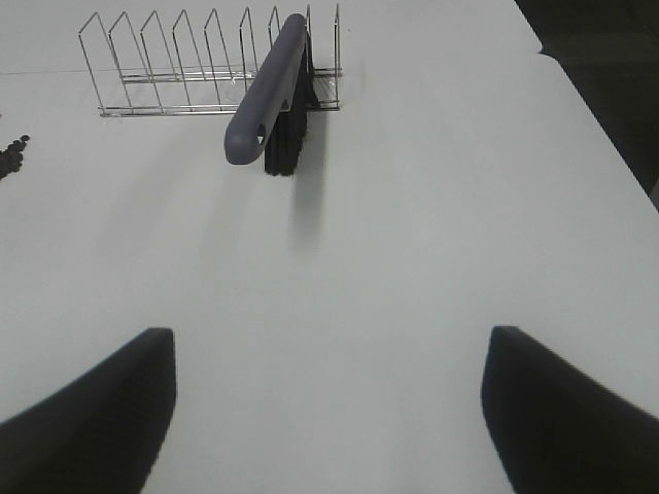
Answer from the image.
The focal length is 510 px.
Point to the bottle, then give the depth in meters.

not in view

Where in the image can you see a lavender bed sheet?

not in the image

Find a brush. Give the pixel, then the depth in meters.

270,93, 0.45 metres

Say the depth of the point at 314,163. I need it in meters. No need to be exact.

roughly 0.57 metres

